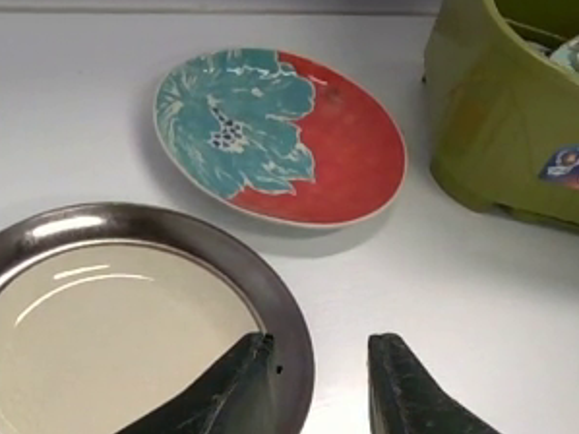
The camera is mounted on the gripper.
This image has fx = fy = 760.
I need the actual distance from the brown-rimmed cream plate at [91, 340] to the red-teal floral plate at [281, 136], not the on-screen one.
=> Around 25 cm, point to point.
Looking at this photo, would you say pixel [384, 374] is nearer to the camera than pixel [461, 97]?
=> Yes
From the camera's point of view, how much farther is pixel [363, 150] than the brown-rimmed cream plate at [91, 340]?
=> Estimated 18 cm.
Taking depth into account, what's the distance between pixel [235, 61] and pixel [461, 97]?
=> Just about 20 cm.
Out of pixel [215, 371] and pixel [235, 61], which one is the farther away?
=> Pixel [235, 61] is the farther one.
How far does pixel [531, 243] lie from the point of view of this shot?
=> Estimated at 66 cm.
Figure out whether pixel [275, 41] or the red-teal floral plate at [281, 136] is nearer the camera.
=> The red-teal floral plate at [281, 136] is in front.
